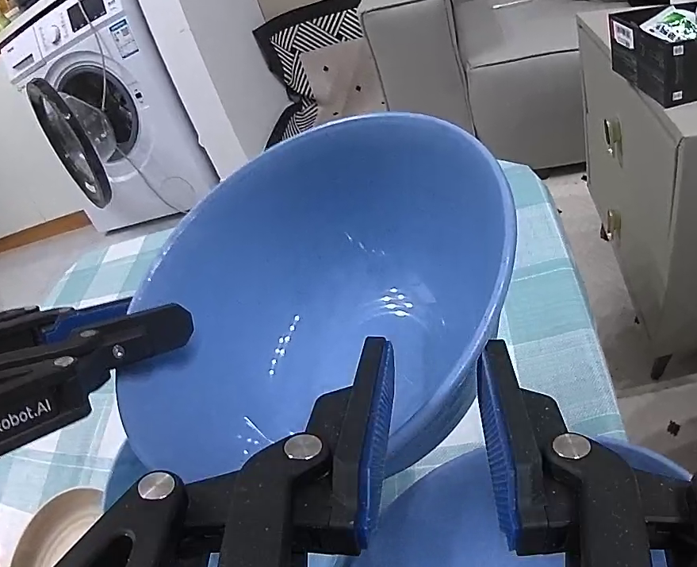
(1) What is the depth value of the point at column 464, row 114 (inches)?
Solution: 40.3 inches
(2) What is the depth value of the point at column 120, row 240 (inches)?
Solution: 66.7 inches
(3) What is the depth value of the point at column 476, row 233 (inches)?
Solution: 6.6 inches
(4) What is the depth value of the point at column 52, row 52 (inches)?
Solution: 47.5 inches
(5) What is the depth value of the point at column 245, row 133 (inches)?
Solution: 58.3 inches
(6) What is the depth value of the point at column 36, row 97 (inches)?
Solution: 47.8 inches
